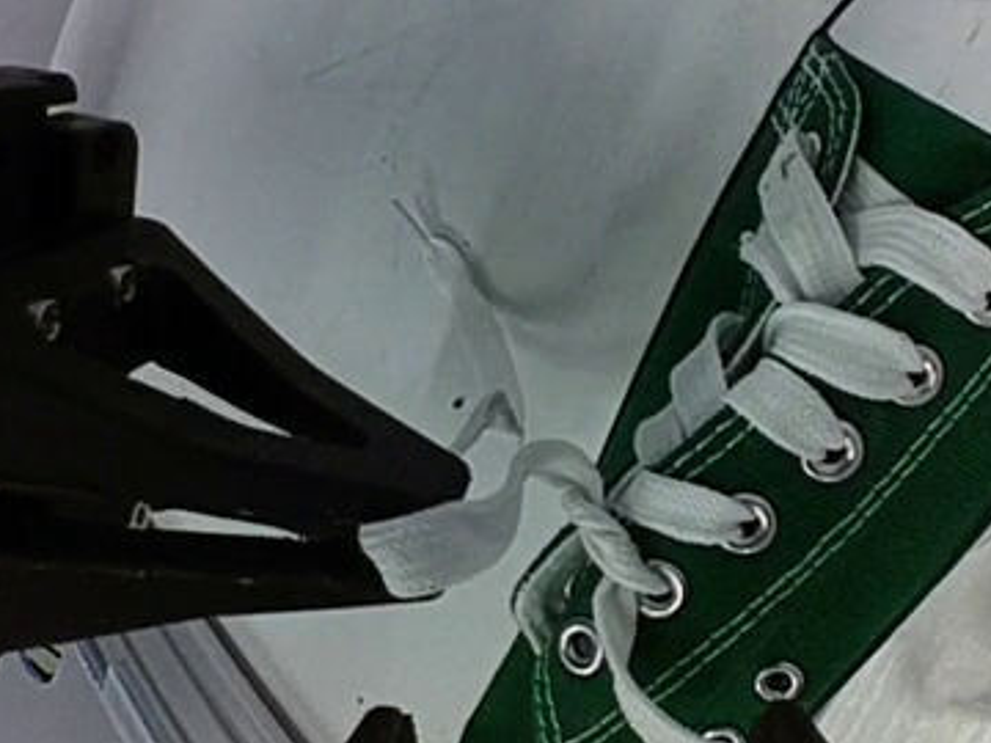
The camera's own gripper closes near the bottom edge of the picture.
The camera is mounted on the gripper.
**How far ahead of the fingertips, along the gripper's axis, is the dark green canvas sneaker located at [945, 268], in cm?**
It's 5.8 centimetres.

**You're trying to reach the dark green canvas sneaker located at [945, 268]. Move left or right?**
Right, that's it.

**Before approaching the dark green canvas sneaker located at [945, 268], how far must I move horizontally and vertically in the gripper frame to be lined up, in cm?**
It's 5.1 centimetres right and 2.7 centimetres up in the gripper's frame.

